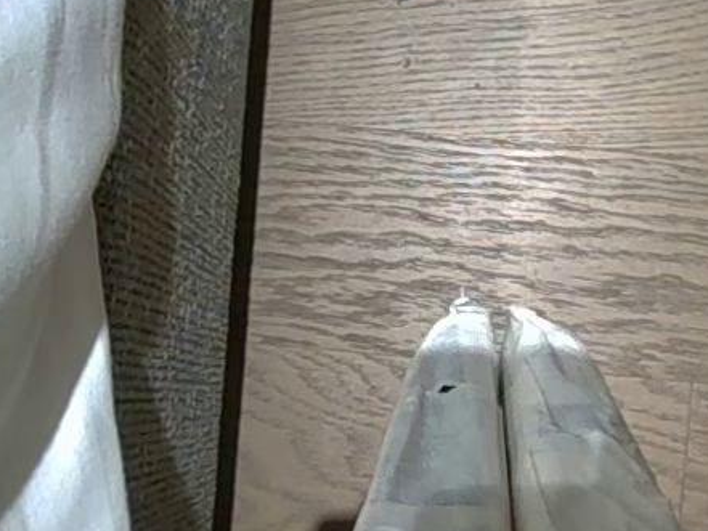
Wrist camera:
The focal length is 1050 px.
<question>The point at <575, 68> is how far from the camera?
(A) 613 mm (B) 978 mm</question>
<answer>A</answer>
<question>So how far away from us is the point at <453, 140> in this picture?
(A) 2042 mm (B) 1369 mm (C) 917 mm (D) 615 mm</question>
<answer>D</answer>
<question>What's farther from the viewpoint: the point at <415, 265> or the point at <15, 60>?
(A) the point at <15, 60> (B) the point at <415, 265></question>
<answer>B</answer>
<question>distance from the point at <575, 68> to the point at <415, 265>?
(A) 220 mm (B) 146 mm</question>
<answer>B</answer>
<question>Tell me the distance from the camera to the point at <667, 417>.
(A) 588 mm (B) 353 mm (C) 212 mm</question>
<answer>A</answer>
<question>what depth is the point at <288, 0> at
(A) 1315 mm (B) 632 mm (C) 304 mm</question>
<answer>B</answer>
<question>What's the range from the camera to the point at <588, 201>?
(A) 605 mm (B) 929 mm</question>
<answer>A</answer>
